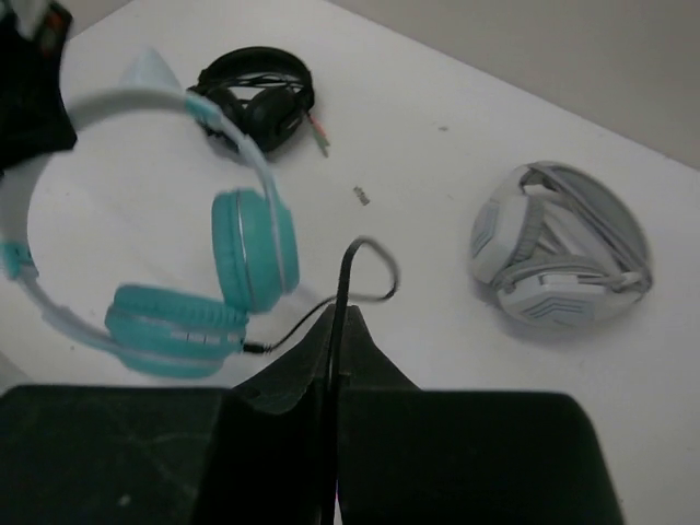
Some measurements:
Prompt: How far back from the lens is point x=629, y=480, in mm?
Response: Roughly 408 mm.

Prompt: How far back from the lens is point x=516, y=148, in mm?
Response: Roughly 597 mm.

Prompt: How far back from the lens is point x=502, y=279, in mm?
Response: Roughly 424 mm.

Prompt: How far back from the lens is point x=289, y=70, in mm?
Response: Roughly 607 mm.

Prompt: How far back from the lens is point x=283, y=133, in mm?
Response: Roughly 547 mm.

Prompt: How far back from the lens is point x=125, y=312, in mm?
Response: Roughly 258 mm.

